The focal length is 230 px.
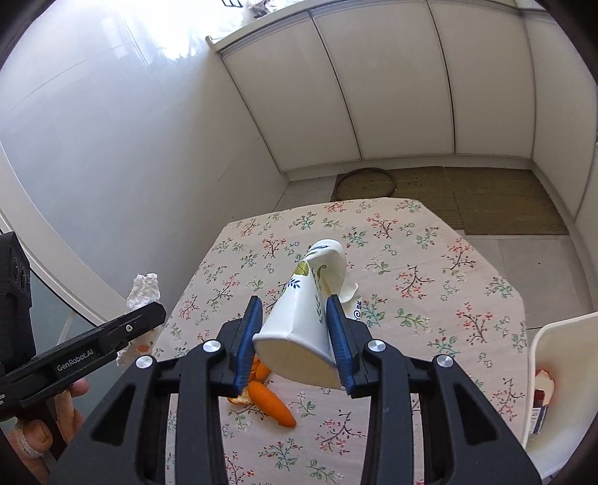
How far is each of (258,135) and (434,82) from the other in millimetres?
748

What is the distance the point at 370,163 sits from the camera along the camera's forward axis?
905 millimetres

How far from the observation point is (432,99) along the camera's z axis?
57.2 cm

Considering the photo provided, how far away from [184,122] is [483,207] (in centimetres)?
102.8

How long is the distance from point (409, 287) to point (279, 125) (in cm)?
84.2

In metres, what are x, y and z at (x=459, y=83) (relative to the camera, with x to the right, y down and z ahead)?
(0.563, -0.558, 0.475)

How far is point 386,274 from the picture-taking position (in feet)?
1.011

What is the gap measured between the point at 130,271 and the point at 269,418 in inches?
18.43

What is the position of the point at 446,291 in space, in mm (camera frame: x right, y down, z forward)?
(201, 59, 254)

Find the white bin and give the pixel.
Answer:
(538, 347)

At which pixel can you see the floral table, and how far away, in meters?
(430,268), 0.287 meters

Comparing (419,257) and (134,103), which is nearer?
(419,257)

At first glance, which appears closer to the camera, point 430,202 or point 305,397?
point 305,397

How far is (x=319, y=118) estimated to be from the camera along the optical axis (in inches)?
31.24

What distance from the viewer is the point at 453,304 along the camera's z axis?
0.777 ft

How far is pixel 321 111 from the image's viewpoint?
768 millimetres

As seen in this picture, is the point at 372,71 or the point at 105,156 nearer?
the point at 105,156

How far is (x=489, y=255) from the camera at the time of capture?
1.584 ft

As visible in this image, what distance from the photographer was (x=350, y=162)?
0.933 metres

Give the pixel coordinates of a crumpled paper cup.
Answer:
(308,310)
